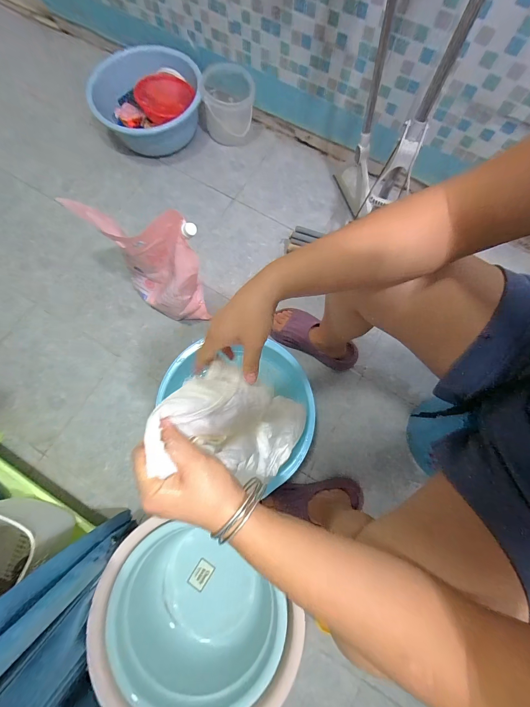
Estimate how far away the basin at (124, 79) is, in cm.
95.3
